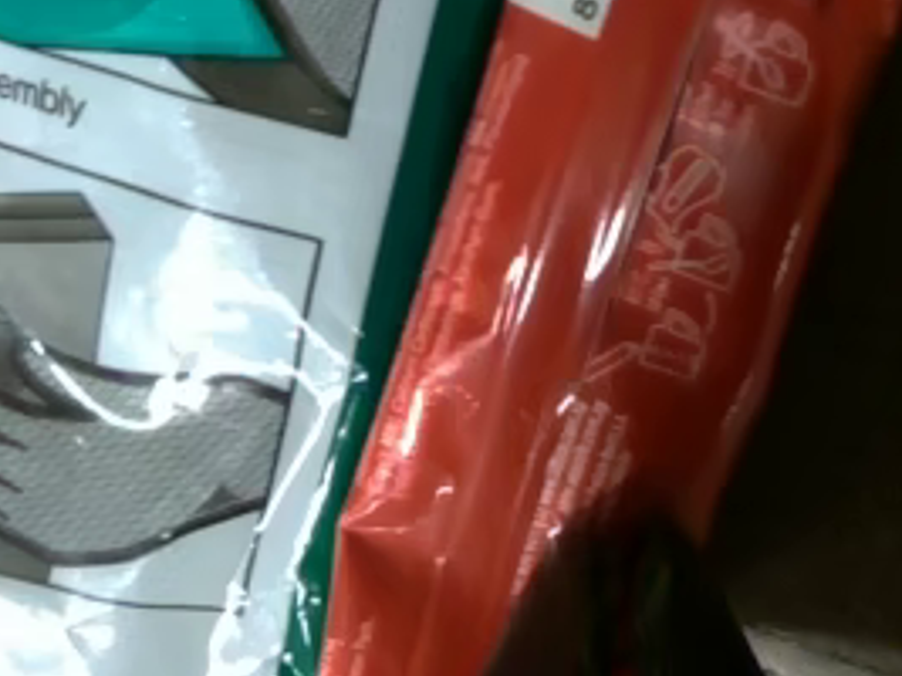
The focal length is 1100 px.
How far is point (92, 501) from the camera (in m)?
0.098
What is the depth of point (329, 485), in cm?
9.7
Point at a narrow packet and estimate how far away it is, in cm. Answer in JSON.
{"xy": [697, 32], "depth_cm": 8.0}
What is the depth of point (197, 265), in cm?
9.3
